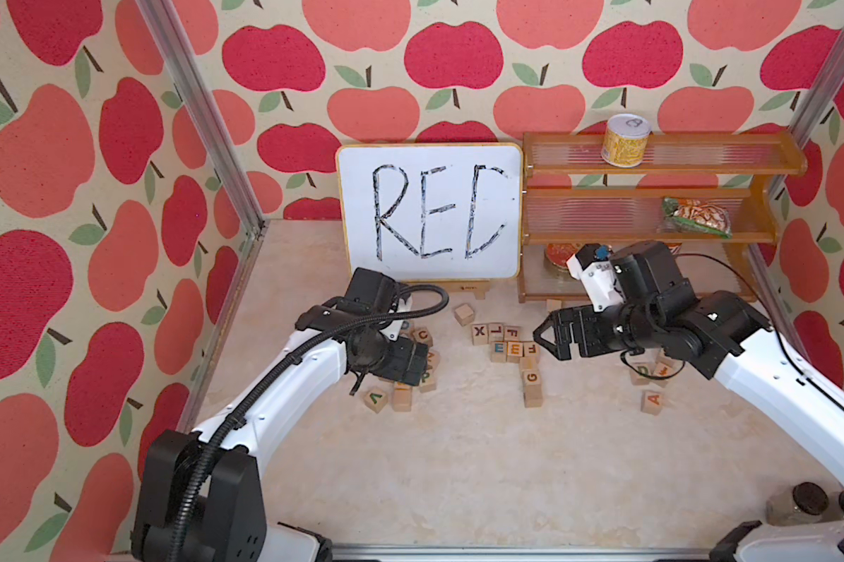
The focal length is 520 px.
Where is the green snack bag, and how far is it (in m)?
(700, 214), 0.955 m
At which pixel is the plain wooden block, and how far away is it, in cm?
(465, 315), 103.2 cm
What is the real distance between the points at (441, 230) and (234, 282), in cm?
52.2
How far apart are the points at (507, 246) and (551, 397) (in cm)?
30.3
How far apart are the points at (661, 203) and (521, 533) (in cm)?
66.4
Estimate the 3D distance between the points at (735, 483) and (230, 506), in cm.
78.8
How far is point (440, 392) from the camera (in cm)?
95.6
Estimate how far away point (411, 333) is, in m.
1.004
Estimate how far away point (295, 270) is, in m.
1.147
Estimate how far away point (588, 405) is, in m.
0.937
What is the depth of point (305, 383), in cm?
53.4
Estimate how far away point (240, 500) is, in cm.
42.0
